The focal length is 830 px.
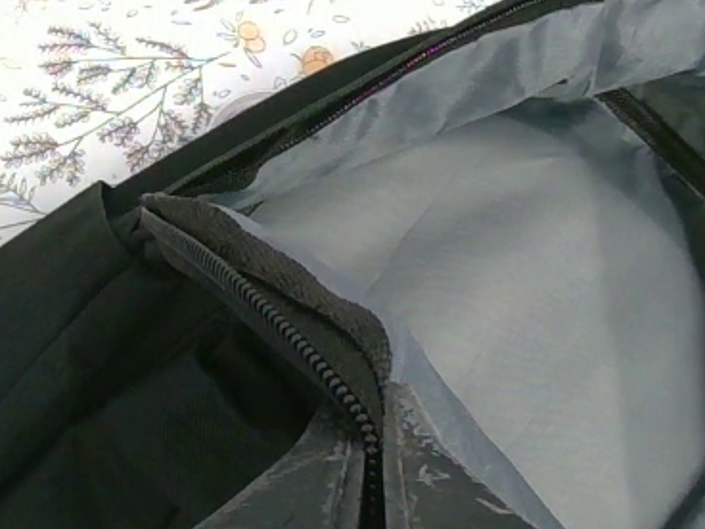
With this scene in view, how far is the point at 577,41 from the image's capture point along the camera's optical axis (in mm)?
306

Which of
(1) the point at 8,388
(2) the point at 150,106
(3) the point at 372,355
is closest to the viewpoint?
(3) the point at 372,355

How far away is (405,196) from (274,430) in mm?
109

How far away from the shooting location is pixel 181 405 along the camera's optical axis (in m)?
0.30

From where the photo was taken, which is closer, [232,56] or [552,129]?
[552,129]

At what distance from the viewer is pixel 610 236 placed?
355 millimetres

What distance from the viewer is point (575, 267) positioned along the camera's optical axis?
35.0 centimetres

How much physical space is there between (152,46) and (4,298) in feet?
0.56

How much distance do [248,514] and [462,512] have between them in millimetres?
22

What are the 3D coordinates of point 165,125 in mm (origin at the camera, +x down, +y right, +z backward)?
(-67, -90, -405)

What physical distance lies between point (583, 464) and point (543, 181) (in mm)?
121

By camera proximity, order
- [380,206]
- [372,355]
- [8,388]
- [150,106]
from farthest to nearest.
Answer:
[150,106] → [380,206] → [8,388] → [372,355]

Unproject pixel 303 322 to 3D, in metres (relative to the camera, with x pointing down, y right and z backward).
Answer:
(0.010, -0.008, -0.140)

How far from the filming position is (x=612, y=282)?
0.35 meters

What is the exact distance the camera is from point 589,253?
1.156ft

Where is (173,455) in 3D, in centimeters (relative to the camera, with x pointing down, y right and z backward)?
(6.8, -6.4, -29.5)

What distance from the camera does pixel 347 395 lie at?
0.407 ft

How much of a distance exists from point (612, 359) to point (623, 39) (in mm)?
131

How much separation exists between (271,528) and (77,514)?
237 mm

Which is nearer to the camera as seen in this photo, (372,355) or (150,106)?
(372,355)

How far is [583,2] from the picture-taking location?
11.58 inches

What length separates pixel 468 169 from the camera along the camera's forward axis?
0.35 meters

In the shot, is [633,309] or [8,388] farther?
[633,309]
